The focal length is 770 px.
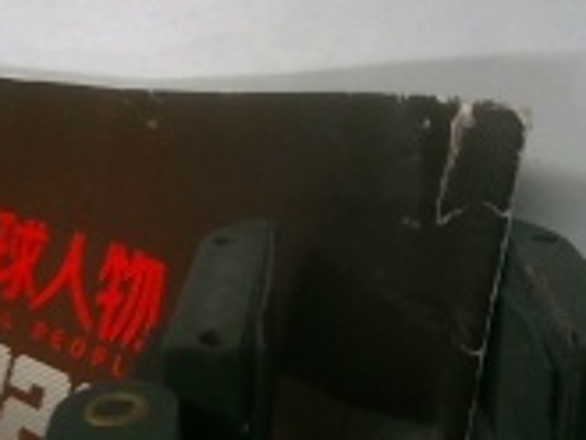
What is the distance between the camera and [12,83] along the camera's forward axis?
0.178m

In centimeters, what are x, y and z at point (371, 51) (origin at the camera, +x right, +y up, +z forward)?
(1.3, 2.9, 13.1)

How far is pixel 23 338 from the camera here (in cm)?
16.1

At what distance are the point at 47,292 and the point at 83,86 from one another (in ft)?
0.143

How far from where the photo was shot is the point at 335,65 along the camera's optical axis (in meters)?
0.135

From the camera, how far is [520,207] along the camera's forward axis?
9.9 centimetres

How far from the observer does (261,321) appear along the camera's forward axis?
0.079 m

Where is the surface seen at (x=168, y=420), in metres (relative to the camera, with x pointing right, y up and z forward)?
(-0.011, -0.018, 0.068)

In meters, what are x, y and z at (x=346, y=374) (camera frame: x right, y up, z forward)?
(0.007, -0.019, 0.095)

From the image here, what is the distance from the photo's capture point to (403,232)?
9.3 cm

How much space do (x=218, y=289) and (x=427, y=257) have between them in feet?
0.082

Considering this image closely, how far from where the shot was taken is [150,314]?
0.130m

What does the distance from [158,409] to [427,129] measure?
4.6 centimetres

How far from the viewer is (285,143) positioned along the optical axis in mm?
112

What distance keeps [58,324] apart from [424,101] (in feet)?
0.299

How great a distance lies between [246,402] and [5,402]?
4.12 inches

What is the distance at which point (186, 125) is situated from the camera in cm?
13.4
